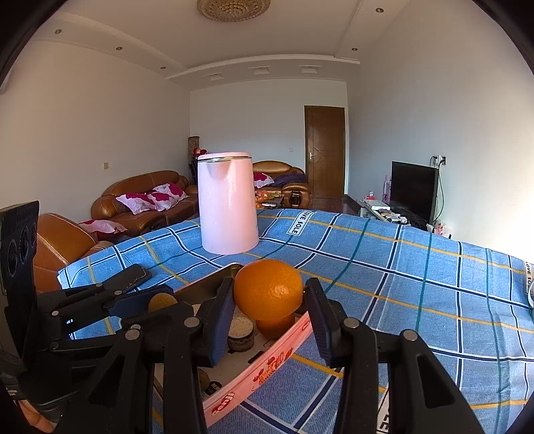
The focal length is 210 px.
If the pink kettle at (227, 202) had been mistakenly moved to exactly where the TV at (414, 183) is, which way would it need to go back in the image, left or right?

left

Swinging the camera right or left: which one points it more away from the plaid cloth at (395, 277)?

left

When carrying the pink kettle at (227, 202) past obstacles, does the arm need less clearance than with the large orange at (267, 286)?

no

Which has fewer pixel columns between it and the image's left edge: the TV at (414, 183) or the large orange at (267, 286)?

the large orange

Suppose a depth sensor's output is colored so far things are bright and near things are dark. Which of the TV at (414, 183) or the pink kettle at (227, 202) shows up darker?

the pink kettle

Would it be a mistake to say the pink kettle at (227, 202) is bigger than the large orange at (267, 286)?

no

